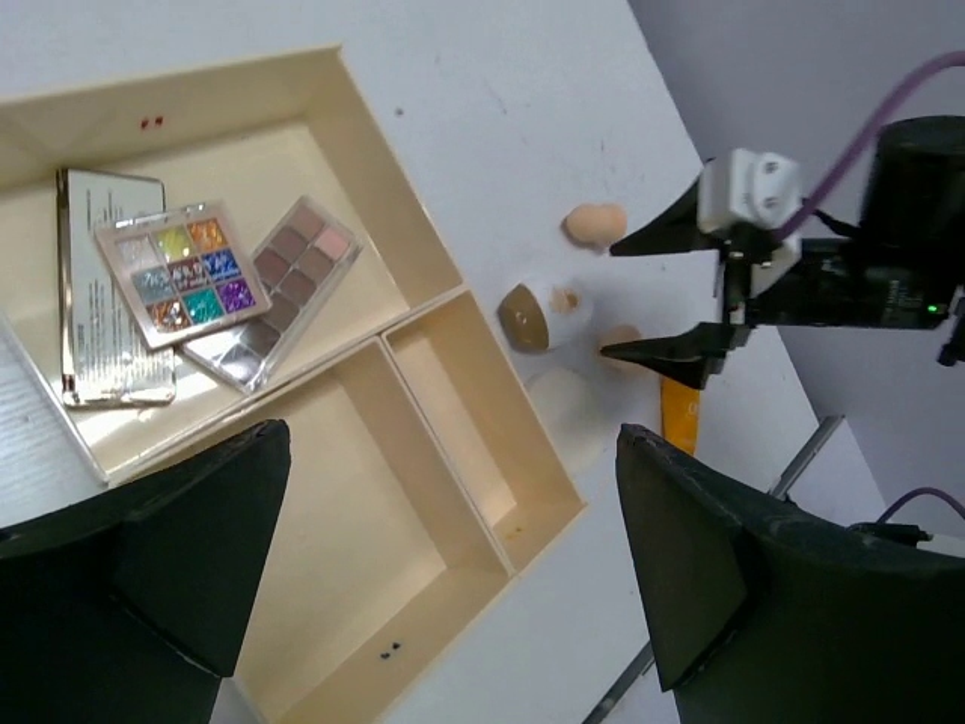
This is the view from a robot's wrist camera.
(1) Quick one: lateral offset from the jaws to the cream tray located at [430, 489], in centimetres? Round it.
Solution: My estimate is 2 centimetres left.
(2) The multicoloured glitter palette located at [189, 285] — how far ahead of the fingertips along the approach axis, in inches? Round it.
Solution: Around 6 inches forward.
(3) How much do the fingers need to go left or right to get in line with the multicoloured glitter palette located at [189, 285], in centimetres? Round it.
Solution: 15 centimetres left, more or less.
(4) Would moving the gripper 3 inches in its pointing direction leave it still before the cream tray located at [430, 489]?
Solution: Yes.
